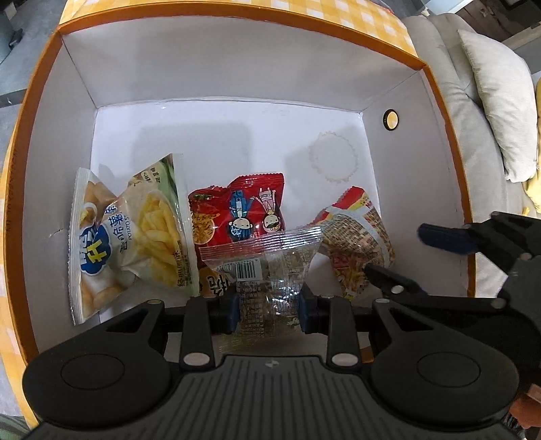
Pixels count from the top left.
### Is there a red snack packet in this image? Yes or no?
yes

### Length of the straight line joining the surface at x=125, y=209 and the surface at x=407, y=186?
23.9cm

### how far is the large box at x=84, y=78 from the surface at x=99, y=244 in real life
13.5cm

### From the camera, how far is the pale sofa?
43.5cm

